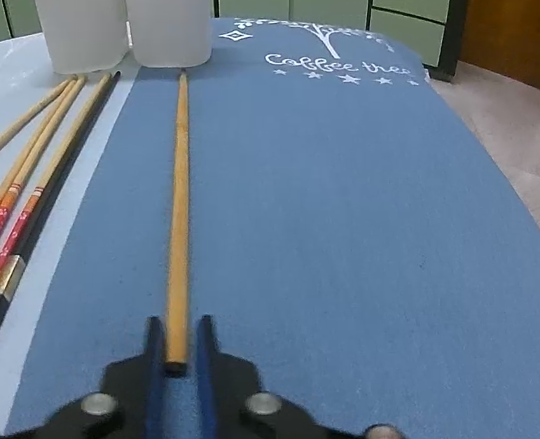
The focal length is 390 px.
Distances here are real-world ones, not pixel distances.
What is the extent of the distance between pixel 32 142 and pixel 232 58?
18.4cm

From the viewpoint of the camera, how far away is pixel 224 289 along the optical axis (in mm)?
141

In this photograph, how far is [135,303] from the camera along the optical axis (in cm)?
13.2

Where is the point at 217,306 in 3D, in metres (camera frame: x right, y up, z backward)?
(-0.018, -0.031, -0.135)

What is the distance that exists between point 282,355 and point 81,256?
90mm

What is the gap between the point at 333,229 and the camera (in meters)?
0.170

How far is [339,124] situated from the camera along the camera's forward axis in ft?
0.785

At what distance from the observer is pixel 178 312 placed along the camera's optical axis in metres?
0.128

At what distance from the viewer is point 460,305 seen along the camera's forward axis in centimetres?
14.5

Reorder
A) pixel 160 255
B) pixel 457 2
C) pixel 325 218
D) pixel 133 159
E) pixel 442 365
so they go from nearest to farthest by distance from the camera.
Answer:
pixel 442 365
pixel 160 255
pixel 325 218
pixel 133 159
pixel 457 2

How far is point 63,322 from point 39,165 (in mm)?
111

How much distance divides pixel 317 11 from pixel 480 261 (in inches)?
70.93

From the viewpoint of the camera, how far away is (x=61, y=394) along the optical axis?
4.01 inches

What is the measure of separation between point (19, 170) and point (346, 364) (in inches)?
7.42

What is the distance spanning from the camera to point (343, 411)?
0.111m

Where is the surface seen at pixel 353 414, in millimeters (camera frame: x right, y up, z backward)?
(29, -60, -110)

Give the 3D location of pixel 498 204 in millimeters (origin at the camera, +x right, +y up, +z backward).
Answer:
(134, 10, -198)

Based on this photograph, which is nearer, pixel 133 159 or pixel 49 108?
pixel 133 159

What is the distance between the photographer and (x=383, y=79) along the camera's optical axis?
307 millimetres

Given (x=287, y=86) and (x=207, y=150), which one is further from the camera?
(x=287, y=86)

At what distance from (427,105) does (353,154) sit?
115 mm

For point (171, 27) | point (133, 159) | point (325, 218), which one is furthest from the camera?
point (171, 27)

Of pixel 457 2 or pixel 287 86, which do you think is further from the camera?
pixel 457 2
